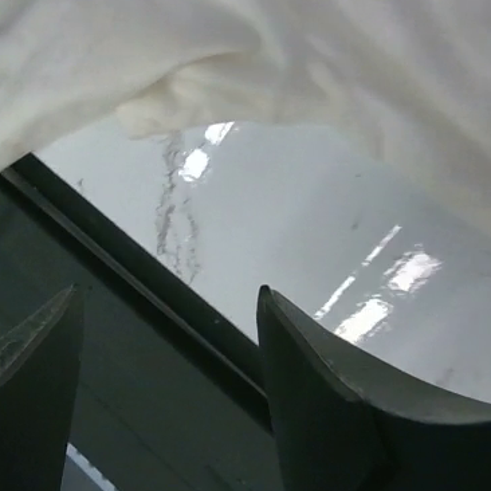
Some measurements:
**can u tell if the cloth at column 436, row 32 is left or right of gripper**
That's right.

**if the hand moves 0.1 m straight ahead, does it still fall short of the cloth**
no

